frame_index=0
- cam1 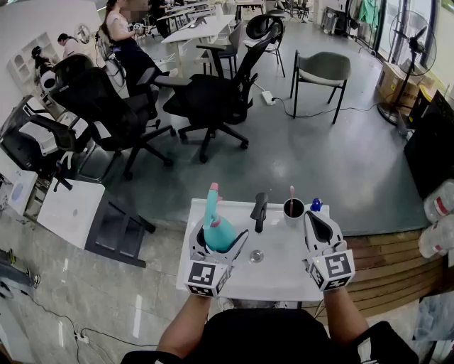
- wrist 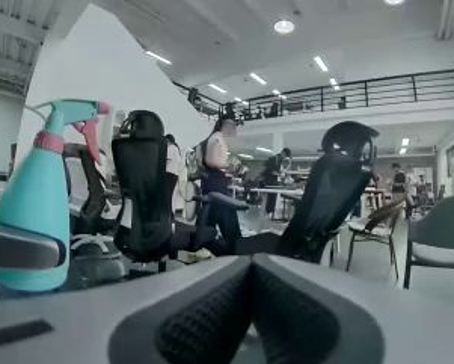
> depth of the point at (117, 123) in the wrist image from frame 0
The point at (117, 123) in the wrist image from frame 0 sits about 3.20 m away.
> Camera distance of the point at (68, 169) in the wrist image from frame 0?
2.19 m from the camera.
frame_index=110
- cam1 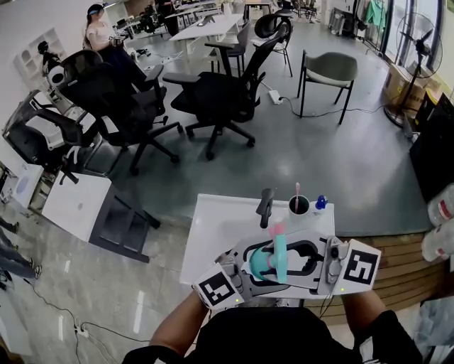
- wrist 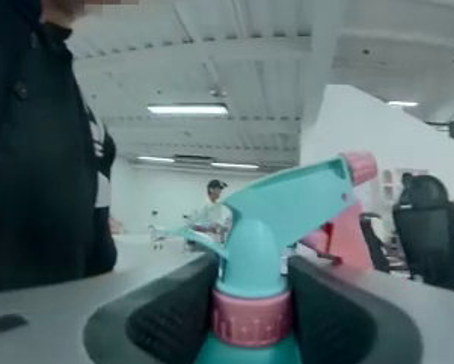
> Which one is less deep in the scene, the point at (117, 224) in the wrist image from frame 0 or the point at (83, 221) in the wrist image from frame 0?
The point at (117, 224) in the wrist image from frame 0 is closest.
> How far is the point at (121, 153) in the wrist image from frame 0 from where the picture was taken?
Maybe 1.30 m.
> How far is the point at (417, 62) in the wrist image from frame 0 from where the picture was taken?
Maybe 3.65 m.
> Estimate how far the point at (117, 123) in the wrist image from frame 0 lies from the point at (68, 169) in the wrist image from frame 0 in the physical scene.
Around 1.26 m, point to point.
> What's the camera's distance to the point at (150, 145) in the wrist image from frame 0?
Looks like 1.20 m.
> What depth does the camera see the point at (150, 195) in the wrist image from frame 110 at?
Depth: 5.80 m.
